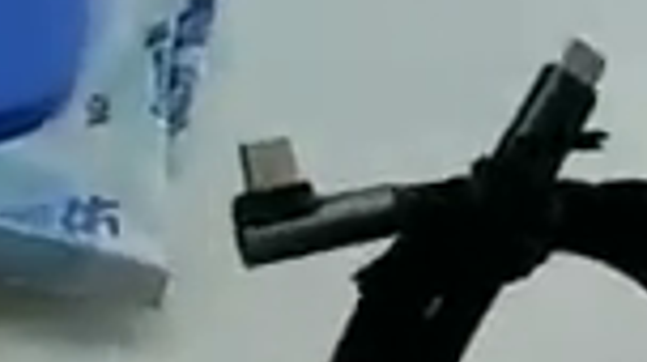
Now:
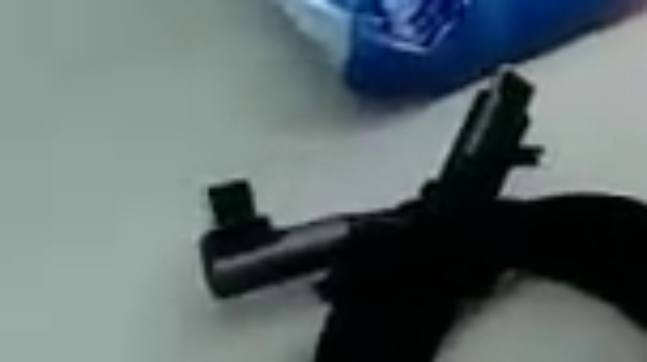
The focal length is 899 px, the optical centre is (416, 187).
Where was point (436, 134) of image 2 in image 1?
out of view
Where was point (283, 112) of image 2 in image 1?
out of view
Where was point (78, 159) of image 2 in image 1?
out of view
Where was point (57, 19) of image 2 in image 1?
out of view
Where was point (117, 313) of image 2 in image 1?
out of view
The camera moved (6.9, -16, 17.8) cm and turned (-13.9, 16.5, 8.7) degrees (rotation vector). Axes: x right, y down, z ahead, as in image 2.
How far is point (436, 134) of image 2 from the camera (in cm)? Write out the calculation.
Match in image 1: out of view, so can't triangulate
Estimated depth: about 17.5 cm
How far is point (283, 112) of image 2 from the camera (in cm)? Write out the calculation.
Match in image 1: out of view, so can't triangulate
Estimated depth: about 16.3 cm
